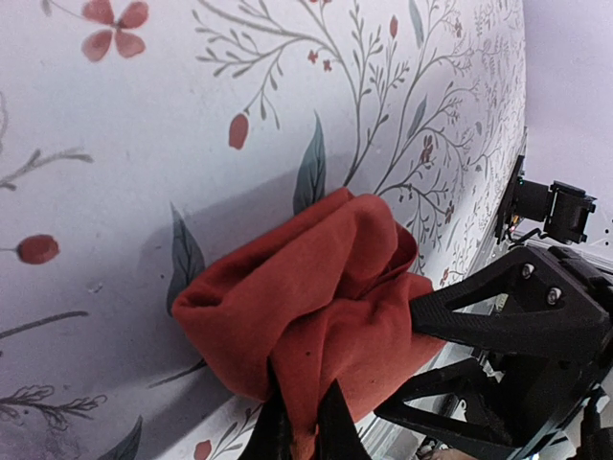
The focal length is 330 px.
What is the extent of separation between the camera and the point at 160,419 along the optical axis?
0.239 feet

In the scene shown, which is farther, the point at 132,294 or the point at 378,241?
the point at 378,241

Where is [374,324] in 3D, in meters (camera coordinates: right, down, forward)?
(0.022, 0.031, 0.099)

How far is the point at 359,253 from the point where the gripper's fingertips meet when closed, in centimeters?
4.7

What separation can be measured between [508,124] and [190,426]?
44.1cm

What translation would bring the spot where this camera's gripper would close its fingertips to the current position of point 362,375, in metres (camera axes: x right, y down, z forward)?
(0.018, -0.006, -0.001)

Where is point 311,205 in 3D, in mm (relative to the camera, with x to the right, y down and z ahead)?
(2, -6, 96)

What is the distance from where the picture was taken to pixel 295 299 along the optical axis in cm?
7.7

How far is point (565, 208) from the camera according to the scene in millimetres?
377

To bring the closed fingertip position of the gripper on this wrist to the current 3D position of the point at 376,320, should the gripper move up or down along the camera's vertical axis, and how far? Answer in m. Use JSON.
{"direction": "up", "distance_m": 0.021}

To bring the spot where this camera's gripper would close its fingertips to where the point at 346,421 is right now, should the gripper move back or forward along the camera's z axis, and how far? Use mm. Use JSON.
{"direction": "back", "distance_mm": 26}

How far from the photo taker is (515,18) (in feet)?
1.07

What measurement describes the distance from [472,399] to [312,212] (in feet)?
0.46

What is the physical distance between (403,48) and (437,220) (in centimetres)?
11.0

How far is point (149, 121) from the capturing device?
56 mm

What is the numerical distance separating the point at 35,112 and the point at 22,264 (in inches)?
1.04

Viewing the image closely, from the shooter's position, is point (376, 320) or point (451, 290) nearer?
point (376, 320)

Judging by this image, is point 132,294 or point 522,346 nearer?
point 132,294

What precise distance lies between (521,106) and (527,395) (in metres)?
0.51

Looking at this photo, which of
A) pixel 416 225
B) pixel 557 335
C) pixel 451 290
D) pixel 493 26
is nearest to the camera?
pixel 557 335

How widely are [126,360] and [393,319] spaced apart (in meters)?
0.08

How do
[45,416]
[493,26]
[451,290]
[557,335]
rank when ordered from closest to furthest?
[45,416] → [557,335] → [451,290] → [493,26]

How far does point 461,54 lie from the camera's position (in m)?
0.17

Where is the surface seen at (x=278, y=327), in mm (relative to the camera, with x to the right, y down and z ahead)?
(-6, 23, 73)

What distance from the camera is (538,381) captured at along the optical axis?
11.2cm

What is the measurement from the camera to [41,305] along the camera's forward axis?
47mm

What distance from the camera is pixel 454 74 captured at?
166mm
